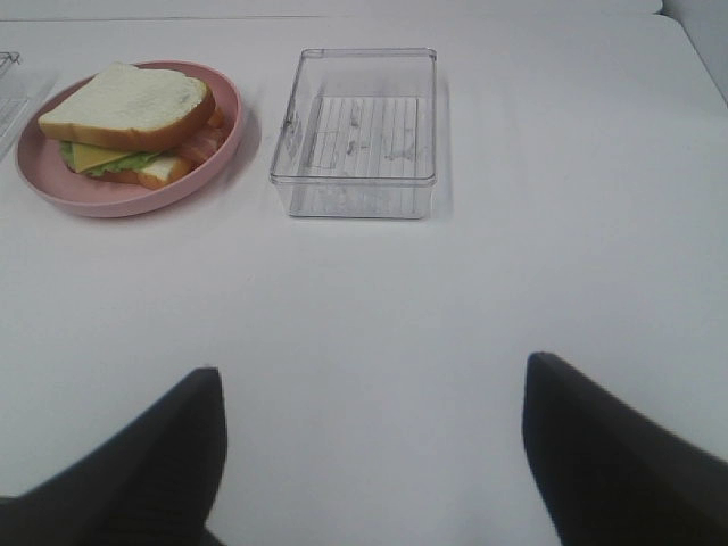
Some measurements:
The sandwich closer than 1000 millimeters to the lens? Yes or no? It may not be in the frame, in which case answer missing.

yes

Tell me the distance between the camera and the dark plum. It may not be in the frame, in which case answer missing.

missing

